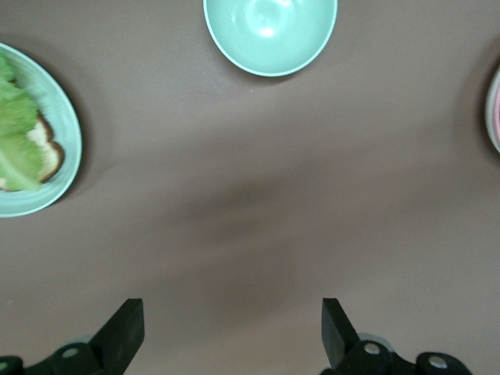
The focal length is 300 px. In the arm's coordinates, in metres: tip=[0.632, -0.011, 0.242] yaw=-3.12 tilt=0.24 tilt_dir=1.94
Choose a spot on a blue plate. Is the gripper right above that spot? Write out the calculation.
Blue plate: at (271, 38)
Spot straight below the gripper: (228, 180)
Offset right in the picture ≈ 0.058 m
Offset up in the picture ≈ 0.170 m
Picture right, in the arm's axes = (cos(yaw), sin(yaw)) = (cos(-3.12), sin(-3.12)) = (-1.000, -0.022)
Picture up, in the arm's axes = (-sin(yaw), cos(yaw)) = (0.022, -1.000)
Move = offset right × picture right + offset up × picture up = 0.058 × (-1.000, -0.022) + 0.170 × (0.022, -1.000) = (-0.054, -0.171) m
Target = tip + move = (0.632, -0.011) + (-0.054, -0.171) = (0.578, -0.182) m
Length of the move = √((-0.054)² + (-0.171)²) = 0.179 m
Lined up (within 0.02 m)? 0.179 ≥ 0.02, so no
